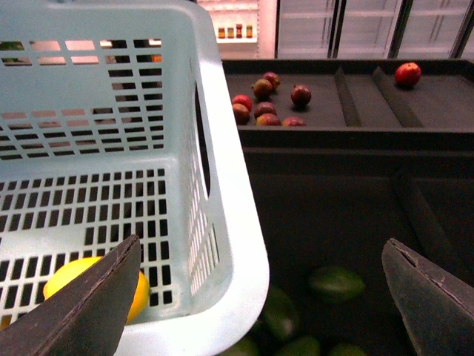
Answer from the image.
<question>Determine the axial distance between the fingertips and the basket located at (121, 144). (Unit: centimeters) Round it.</question>
<answer>~26 centimetres</answer>
<question>Lateral shift needed to align the end effector with the basket? (Unit: centimeters) Round it.</question>
<answer>15 centimetres left</answer>
